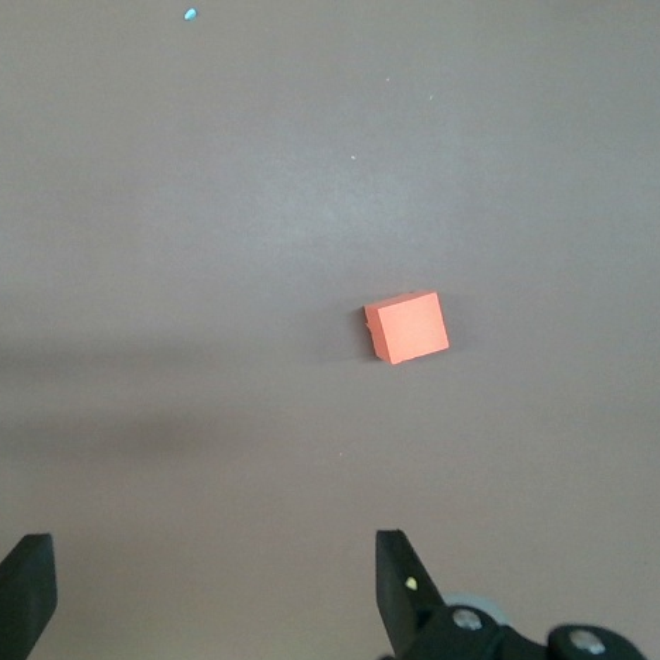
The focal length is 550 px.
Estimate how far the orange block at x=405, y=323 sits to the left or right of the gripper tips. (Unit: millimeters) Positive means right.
166
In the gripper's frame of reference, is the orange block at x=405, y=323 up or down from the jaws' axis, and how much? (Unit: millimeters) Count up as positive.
32
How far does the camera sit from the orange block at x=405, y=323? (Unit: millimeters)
544
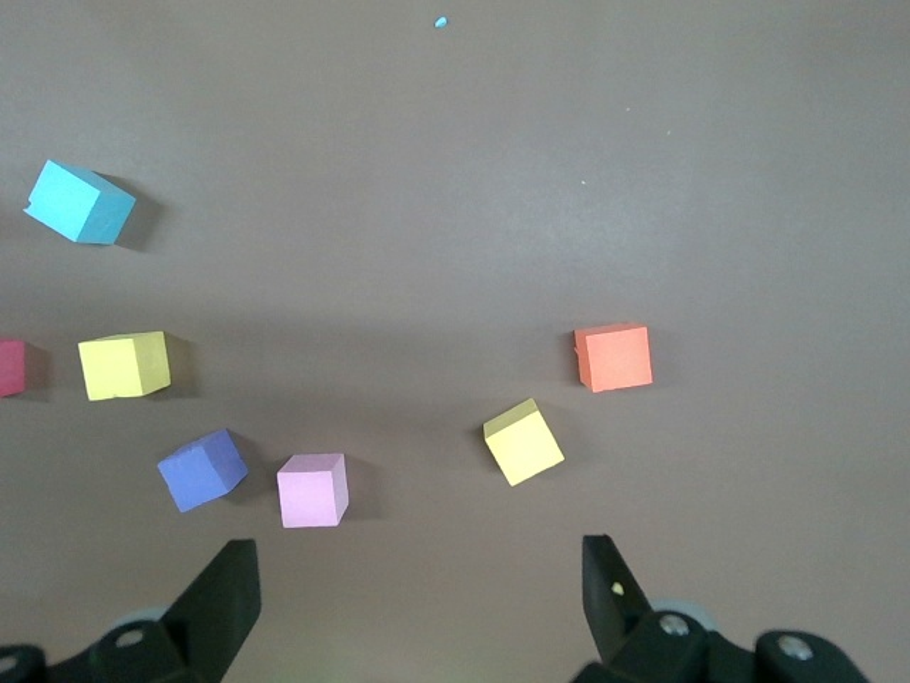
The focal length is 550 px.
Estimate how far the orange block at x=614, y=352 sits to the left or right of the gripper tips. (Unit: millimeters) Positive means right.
171
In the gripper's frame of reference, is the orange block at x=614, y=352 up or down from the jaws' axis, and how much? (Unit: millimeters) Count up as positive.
6
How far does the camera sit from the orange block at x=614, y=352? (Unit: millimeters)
551
